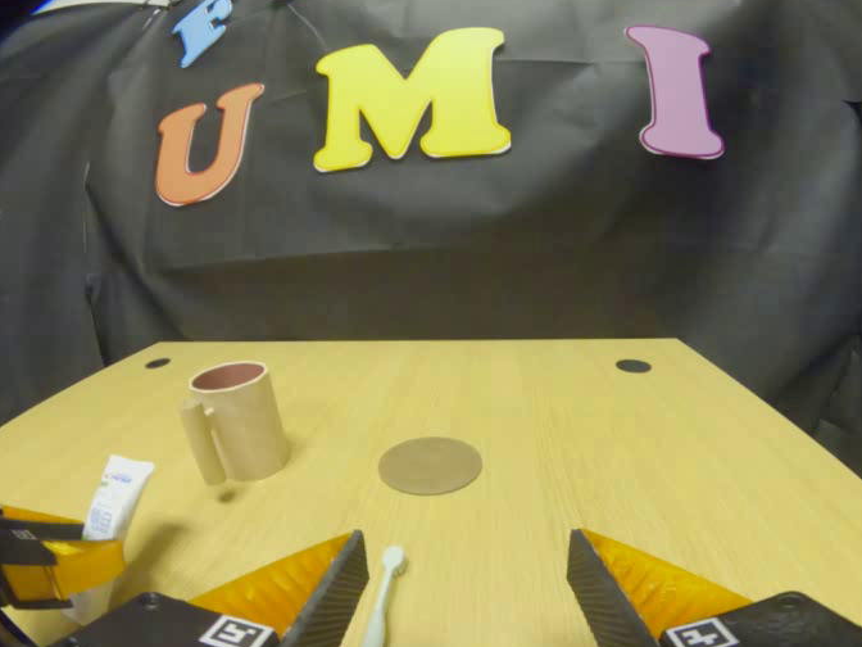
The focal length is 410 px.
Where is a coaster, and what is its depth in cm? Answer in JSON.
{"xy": [427, 465], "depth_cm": 34.9}
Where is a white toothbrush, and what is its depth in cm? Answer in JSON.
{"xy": [371, 638], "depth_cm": 16.1}
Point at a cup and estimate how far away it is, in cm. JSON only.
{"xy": [228, 407], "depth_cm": 28.8}
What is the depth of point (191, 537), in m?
0.23
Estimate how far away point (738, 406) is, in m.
0.42
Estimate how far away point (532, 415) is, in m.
0.44
